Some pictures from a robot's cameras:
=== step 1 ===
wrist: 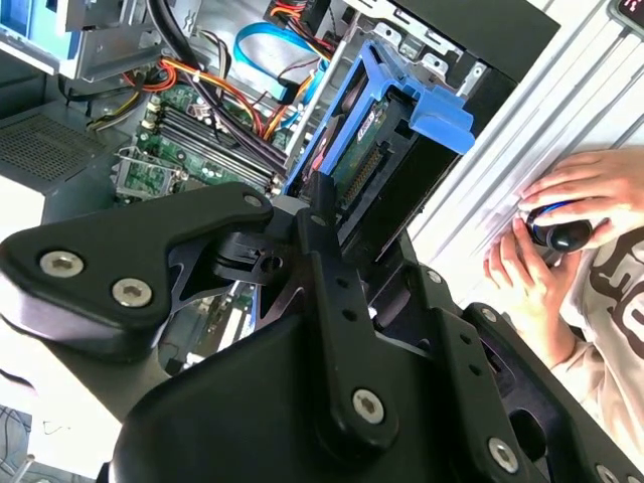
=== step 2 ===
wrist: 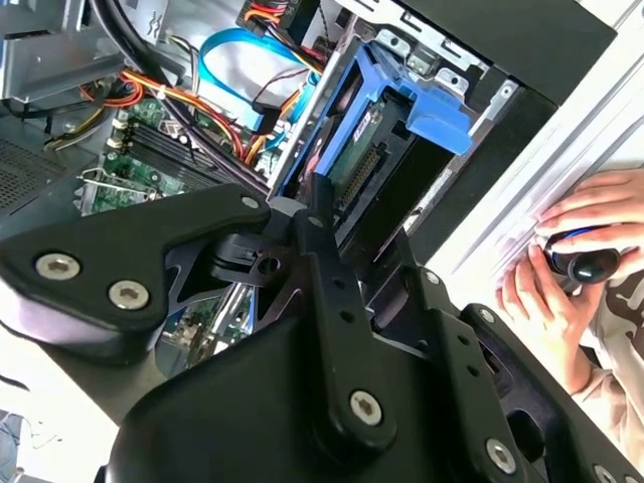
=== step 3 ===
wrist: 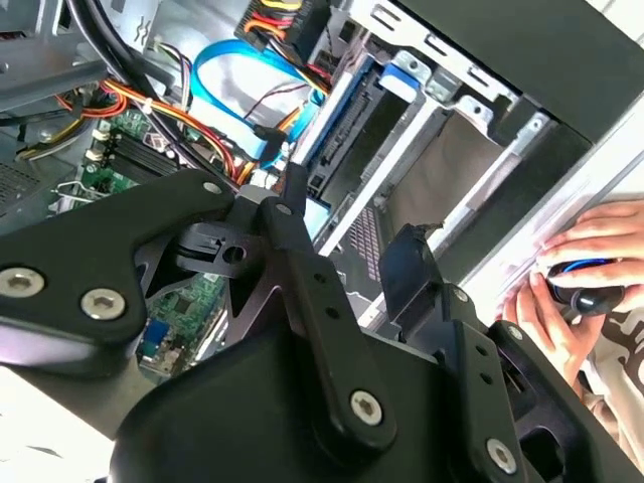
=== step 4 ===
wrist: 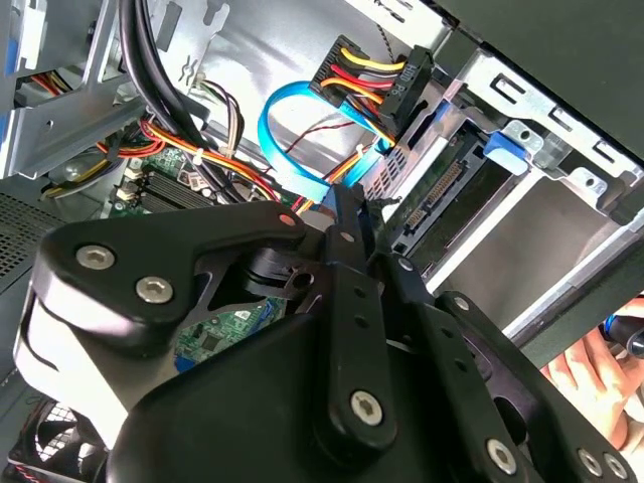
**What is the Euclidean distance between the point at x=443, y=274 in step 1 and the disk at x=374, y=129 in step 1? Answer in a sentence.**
They're about 16.9 inches apart.

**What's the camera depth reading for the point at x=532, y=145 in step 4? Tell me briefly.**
Close to 5.9 inches.

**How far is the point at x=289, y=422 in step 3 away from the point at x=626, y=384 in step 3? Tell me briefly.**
Just about 26.4 inches.

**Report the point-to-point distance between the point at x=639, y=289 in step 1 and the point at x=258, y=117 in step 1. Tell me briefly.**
About 23.4 inches apart.

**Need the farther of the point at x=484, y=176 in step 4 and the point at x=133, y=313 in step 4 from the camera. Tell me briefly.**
Farther: the point at x=484, y=176 in step 4

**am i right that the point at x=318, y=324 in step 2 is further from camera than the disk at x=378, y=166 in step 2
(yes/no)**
No.

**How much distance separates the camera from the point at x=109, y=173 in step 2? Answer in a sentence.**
The depth is 15.2 inches.

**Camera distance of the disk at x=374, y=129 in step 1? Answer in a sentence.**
I'd estimate 5.2 inches.

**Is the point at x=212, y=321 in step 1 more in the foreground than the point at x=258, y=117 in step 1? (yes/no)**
No.

